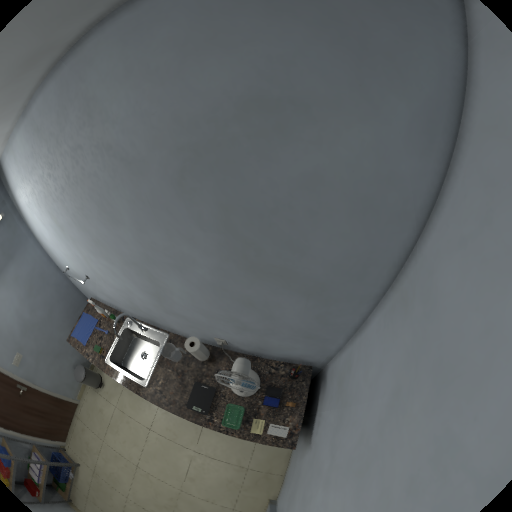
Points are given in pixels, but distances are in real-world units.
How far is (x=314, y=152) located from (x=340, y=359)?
39.54 inches

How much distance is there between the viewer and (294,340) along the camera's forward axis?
3.239 ft

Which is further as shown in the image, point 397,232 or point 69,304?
point 69,304

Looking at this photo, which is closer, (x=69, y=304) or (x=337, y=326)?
(x=337, y=326)

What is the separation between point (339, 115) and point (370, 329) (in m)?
0.674

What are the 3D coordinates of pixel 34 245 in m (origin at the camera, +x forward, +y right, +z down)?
(1.243, -2.337, -0.111)

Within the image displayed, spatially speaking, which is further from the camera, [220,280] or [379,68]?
[220,280]

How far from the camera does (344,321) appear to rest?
73.6 cm

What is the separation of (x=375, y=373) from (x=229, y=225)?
0.619m

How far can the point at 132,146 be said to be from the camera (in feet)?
1.307

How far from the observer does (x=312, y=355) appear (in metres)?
1.119

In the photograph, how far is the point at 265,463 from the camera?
1.307 meters

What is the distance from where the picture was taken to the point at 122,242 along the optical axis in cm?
73.2

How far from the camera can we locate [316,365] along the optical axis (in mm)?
1277

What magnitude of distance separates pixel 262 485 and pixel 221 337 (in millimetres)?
1802

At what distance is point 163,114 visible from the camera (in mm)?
329

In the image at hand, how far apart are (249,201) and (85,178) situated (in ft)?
2.000

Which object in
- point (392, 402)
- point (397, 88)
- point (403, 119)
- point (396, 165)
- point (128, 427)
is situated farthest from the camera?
point (128, 427)

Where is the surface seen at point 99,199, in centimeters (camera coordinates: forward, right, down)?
(57.3, -56.8, -20.5)

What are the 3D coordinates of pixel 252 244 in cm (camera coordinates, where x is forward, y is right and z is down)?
(55.2, -0.9, -3.1)

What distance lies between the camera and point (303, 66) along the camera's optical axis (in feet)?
0.728

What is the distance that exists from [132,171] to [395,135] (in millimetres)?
617

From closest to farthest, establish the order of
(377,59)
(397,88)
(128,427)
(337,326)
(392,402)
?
1. (377,59)
2. (397,88)
3. (392,402)
4. (337,326)
5. (128,427)
